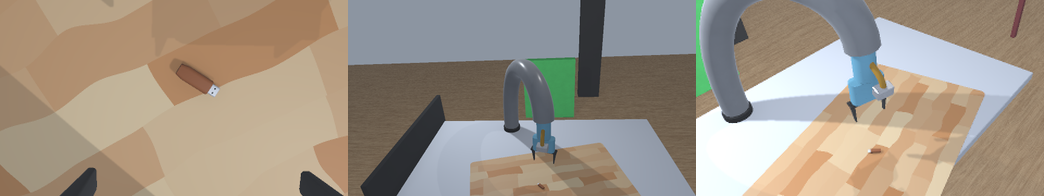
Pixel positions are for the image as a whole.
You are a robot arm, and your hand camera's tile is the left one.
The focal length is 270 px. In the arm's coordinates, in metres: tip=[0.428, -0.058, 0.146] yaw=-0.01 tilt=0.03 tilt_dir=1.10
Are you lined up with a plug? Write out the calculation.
Plug: at (197, 80)
Spot straight below the gripper: (184, 107)
Gap right in the image ≈ 0.009 m
Gap up in the image ≈ 0.023 m
Image right, in the arm's axes = (cos(yaw), sin(yaw)) = (cos(-0.01), sin(-0.01)) = (1.000, -0.010)
Image up, in the arm's axes = (-sin(yaw), cos(yaw)) = (0.010, 1.000)
Move = gap right × image right + gap up × image up = 0.009 × (1.000, -0.010) + 0.023 × (0.010, 1.000) = (0.009, 0.023) m
Target = tip + move = (0.428, -0.058) + (0.009, 0.023) = (0.437, -0.035) m
Length of the move = √(0.009² + 0.023²) = 0.025 m
Lined up (within 0.02 m)? 0.025 ≥ 0.02, so no
